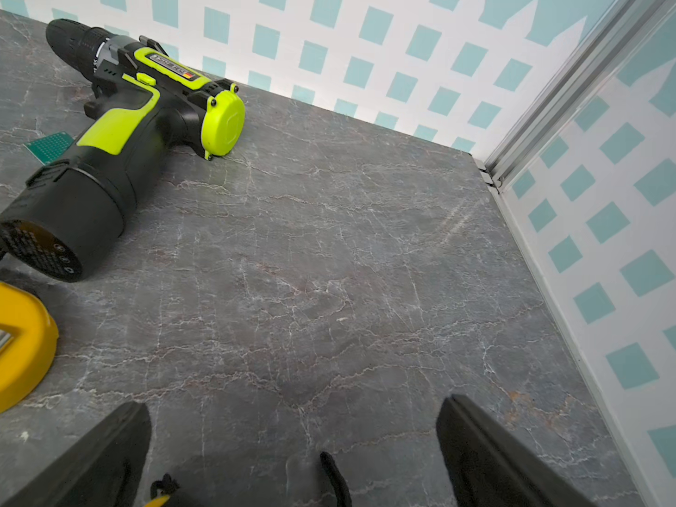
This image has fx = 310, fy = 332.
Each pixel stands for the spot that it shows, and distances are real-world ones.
The point at (342, 491) and the point at (357, 485) sit about 1.3 cm from each other.
The point at (465, 325) and the point at (114, 159) sit about 27.1 cm from each other.
The point at (297, 436) and the point at (66, 49) sit about 34.5 cm from each other.
From the lens, the point at (66, 49) is about 23.8 cm away.
The point at (357, 485) is at a depth of 16.5 cm.
The range from the camera to the point at (630, 291) is 32.7 cm.
In this image, the depth of the point at (297, 436) is roughly 16.6 cm.
In camera coordinates, the point at (342, 491) has a depth of 15.5 cm.
